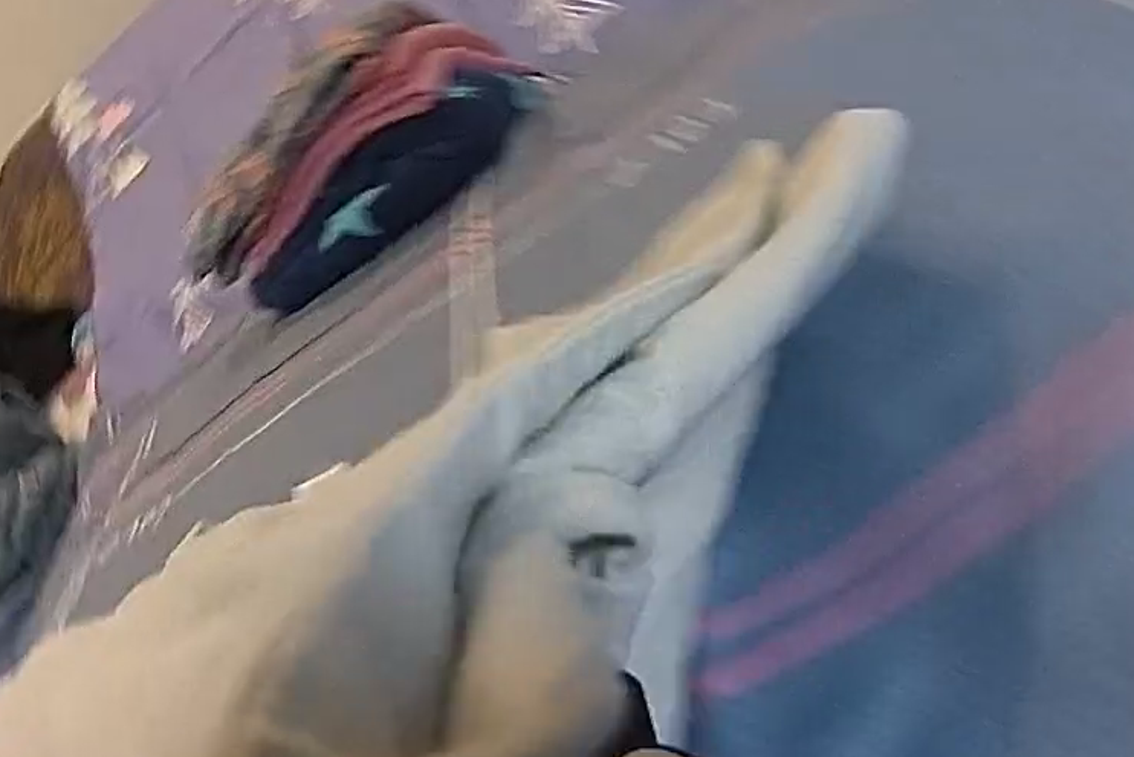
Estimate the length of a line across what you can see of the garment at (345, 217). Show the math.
True size ≈ 21.9 cm
Endpoints: (251, 288), (515, 90)
Apparent size = sqrt((515 - 251)^2 + (288 - 90)^2) = 330 px
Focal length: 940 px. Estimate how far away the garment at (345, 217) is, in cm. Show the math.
Depth = focal length * true size / apparent size = 940 * 21.9 / 330 = 62.4 cm
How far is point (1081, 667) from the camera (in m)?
0.119
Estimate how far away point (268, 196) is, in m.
0.592
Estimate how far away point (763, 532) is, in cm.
19.2
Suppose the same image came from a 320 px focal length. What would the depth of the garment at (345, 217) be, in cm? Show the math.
Depth = focal length * true size / apparent size = 320 * 21.9 / 330 = 21.2 cm
